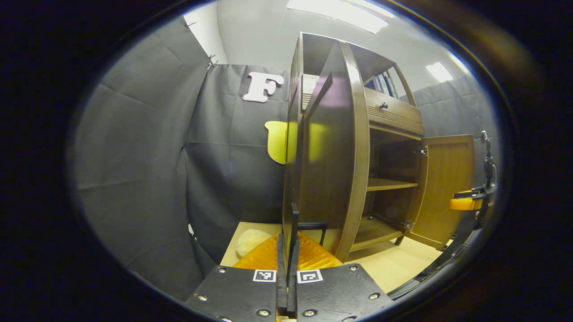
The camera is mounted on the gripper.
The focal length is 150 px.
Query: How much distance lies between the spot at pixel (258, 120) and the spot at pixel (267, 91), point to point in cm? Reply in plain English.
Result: That's roughly 34.0 cm.
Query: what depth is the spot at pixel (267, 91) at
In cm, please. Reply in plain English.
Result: It's about 106.4 cm away.
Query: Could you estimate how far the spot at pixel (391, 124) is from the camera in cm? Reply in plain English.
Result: About 40.8 cm.
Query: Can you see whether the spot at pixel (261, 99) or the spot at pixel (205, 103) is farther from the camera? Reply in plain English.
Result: It would be the spot at pixel (261, 99).
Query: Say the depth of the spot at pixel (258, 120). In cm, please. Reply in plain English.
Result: 101.2 cm, roughly.
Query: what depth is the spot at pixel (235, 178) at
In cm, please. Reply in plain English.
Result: Looks like 93.1 cm.
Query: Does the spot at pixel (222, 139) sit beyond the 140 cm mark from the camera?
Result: no
